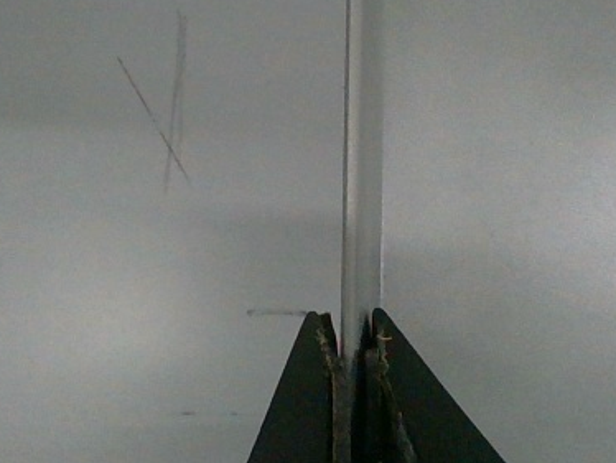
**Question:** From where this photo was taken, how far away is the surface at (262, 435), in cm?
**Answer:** 7.5 centimetres.

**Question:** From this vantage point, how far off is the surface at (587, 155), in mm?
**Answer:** 115 millimetres.

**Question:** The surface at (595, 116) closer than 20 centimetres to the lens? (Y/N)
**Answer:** Y.

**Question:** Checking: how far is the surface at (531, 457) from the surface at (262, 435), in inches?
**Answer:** 2.3 inches.

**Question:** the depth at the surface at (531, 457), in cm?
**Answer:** 11.2 centimetres.

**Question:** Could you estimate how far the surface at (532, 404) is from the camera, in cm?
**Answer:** 11.3 centimetres.

